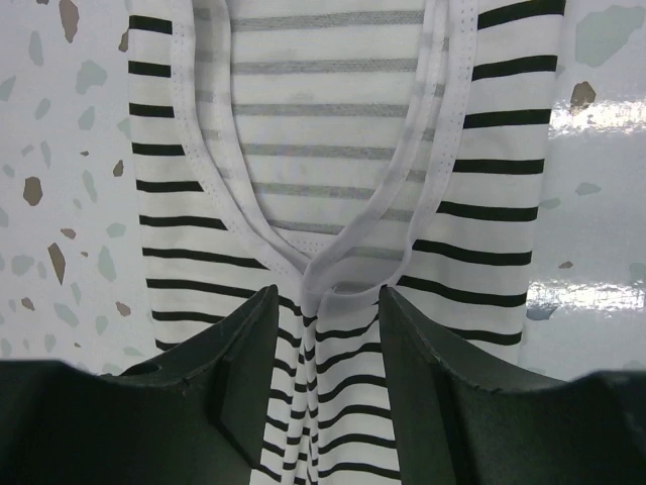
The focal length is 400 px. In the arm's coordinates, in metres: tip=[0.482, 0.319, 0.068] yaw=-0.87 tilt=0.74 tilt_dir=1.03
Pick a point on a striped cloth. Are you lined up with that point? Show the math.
Striped cloth: pixel (333, 151)
Where the gripper would land if it went straight down: (354, 269)
Error right in the image ~ -0.010 m
Error up in the image ~ 0.055 m
Image right, in the arm's axes = (cos(yaw), sin(yaw)) = (cos(-0.87), sin(-0.87)) = (0.645, -0.764)
Image up, in the arm's axes = (-sin(yaw), cos(yaw)) = (0.764, 0.645)
Move = error right * image right + error up * image up = -0.010 * (0.645, -0.764) + 0.055 * (0.764, 0.645) = (0.036, 0.043) m
Target = tip + move = (0.482, 0.319) + (0.036, 0.043) = (0.518, 0.362) m
Distance to move = sqrt(0.036**2 + 0.043**2) = 0.056 m
Lined up (within 0.02 m)? 0.056 >= 0.02, so no
